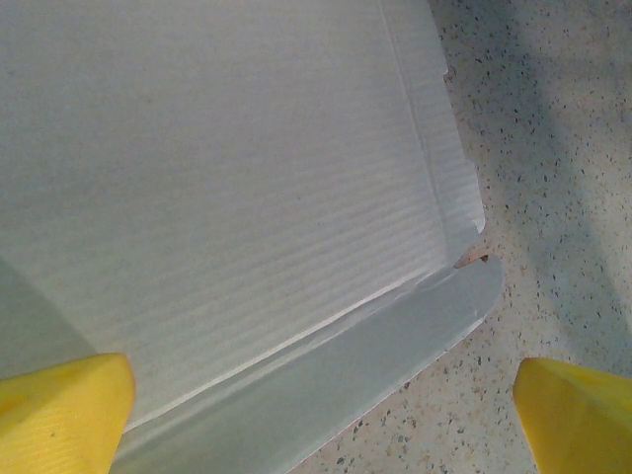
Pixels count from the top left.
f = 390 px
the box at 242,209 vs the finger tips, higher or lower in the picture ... higher
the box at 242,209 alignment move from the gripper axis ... left: 25 mm / up: 26 mm
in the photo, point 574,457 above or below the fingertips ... below
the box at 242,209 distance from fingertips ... 55 mm
